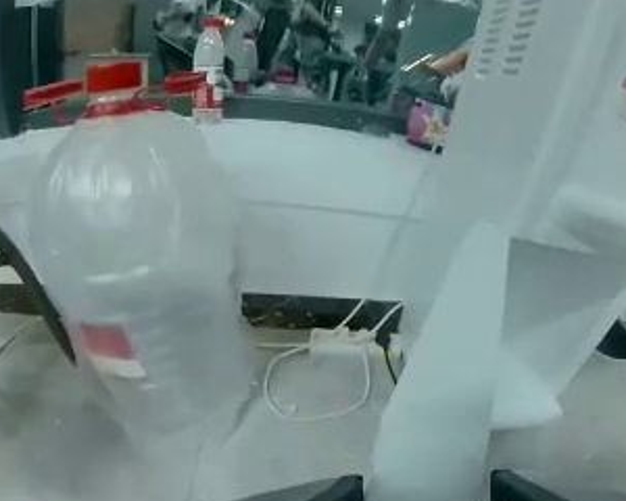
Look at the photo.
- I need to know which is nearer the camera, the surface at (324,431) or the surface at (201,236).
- the surface at (201,236)
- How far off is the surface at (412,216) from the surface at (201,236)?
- 35.3 centimetres
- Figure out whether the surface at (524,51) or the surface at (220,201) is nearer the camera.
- the surface at (524,51)
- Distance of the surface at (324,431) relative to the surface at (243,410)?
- 14.4 centimetres
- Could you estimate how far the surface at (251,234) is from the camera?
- 60.6 centimetres
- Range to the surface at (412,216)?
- 56.2 centimetres
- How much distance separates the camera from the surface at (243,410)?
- 50.2 centimetres
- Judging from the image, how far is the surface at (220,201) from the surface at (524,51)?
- 38.8 centimetres
